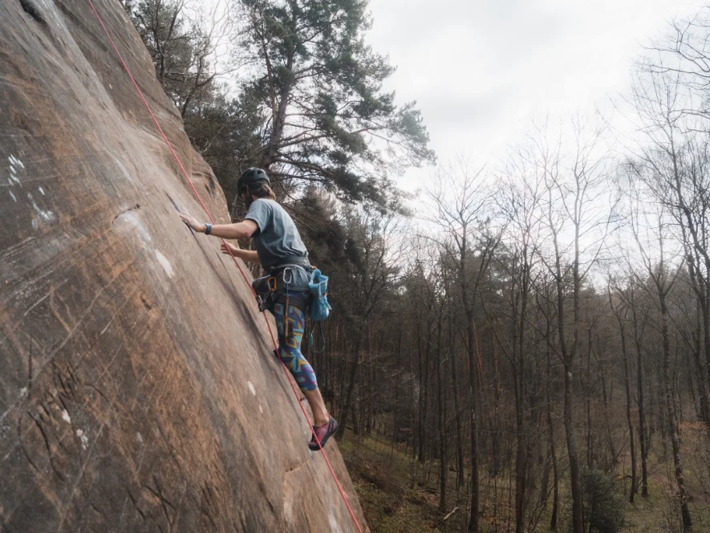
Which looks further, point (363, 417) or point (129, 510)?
point (363, 417)

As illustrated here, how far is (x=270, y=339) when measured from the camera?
13.7ft

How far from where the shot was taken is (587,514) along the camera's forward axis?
13784mm

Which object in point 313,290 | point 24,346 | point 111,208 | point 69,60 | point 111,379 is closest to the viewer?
point 24,346

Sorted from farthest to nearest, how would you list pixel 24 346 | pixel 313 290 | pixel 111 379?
pixel 313 290, pixel 111 379, pixel 24 346

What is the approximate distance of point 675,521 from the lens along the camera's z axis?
14718 mm

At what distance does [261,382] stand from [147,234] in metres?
1.28

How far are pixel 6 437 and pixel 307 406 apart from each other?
13.0 ft

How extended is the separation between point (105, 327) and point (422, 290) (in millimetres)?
20564

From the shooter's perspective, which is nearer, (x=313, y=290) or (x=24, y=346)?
(x=24, y=346)

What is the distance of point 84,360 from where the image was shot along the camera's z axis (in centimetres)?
155

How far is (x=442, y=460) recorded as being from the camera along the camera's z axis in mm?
15583

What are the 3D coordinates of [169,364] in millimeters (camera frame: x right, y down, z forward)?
(-834, 443, 1945)

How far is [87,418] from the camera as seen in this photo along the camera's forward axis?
4.85ft

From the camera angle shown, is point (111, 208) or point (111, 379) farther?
point (111, 208)

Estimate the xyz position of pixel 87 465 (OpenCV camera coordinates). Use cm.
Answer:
(-88, 65, 142)

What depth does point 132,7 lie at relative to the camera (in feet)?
33.1

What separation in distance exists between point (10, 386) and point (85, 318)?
14.5 inches

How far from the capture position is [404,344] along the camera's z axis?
30758mm

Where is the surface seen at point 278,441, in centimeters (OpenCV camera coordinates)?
(-51, 118, 289)

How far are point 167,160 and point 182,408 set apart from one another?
138 inches

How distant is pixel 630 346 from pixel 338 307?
23749 millimetres

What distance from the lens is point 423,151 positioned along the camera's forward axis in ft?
44.3
